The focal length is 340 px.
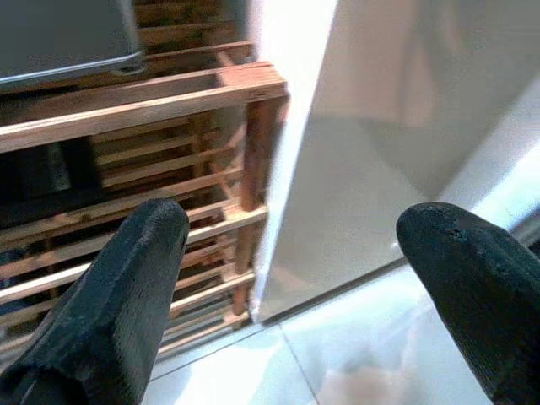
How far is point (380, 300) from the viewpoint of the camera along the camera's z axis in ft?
2.86

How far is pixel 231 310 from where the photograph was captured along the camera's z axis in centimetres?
71.3

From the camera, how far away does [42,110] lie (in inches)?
8.53

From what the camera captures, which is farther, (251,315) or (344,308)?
(344,308)

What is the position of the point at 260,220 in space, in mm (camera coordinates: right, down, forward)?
(-13, 31, 470)

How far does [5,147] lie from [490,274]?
259 millimetres

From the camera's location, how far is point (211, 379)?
733mm

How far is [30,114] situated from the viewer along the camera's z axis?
0.709 feet

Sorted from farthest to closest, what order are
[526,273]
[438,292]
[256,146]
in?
[256,146], [438,292], [526,273]

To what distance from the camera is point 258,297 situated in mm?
626

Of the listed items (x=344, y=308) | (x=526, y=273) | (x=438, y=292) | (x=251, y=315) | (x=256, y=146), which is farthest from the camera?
(x=344, y=308)

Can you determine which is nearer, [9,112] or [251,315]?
[9,112]

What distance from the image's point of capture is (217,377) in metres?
0.74

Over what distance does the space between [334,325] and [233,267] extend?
37.6 centimetres

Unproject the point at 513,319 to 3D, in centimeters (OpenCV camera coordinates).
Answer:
(4.4, 2.2, 6.1)

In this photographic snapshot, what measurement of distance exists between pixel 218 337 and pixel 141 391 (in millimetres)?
773

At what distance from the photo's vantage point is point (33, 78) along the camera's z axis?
0.683 ft

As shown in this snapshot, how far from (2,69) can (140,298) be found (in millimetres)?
207

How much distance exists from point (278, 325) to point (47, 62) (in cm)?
73.8

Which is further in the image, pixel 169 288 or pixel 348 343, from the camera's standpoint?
pixel 348 343

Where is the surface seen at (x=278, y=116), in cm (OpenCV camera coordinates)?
(0.8, -7.4, 31.0)

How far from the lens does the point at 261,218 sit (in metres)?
0.44

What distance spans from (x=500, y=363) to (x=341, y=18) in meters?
0.20
